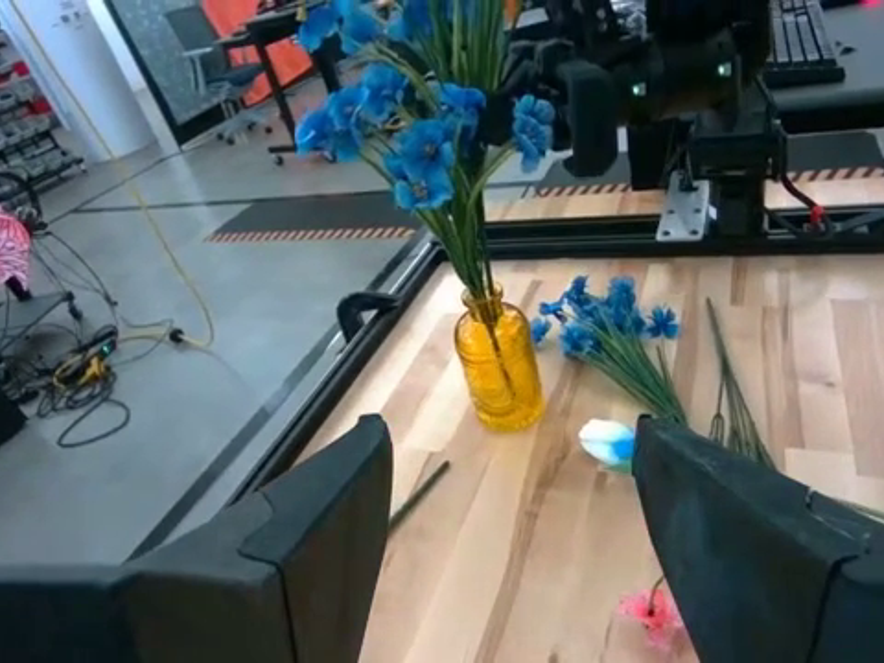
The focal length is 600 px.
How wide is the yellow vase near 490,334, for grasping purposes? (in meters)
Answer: approx. 0.06 meters
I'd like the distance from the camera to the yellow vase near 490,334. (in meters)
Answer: approx. 0.48 meters
